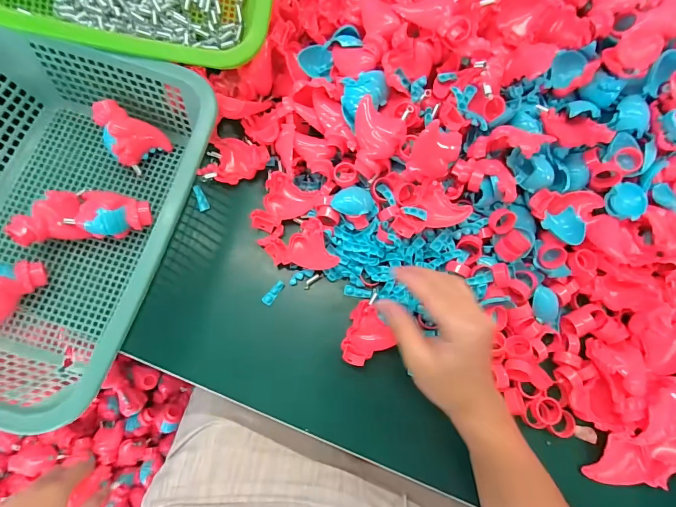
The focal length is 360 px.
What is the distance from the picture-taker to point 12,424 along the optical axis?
0.888ft

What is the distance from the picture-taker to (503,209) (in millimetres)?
378

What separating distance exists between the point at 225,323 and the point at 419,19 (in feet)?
1.32

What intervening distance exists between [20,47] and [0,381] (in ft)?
1.10

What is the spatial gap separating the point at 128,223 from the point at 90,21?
0.24 metres

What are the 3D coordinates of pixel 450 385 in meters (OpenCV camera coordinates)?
(0.088, 0.104, 0.284)

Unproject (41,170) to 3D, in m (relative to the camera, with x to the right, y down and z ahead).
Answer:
(-0.350, -0.098, 0.428)

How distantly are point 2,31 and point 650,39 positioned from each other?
650mm

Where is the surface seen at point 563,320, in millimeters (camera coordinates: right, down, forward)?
(241, 72, 388)

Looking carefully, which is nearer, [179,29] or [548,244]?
[548,244]

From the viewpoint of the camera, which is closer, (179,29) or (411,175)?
(411,175)

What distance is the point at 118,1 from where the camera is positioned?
0.41 metres

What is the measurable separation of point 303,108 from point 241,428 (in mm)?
370

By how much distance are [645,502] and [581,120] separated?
40.0 cm

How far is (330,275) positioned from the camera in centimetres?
40.0

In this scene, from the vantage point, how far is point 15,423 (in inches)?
10.71

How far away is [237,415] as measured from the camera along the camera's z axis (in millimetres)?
428

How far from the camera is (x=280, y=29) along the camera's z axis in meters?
0.40

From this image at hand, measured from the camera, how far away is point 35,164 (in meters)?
0.42

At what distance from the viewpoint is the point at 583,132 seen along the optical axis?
0.36 m

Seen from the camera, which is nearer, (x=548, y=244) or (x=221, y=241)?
(x=548, y=244)
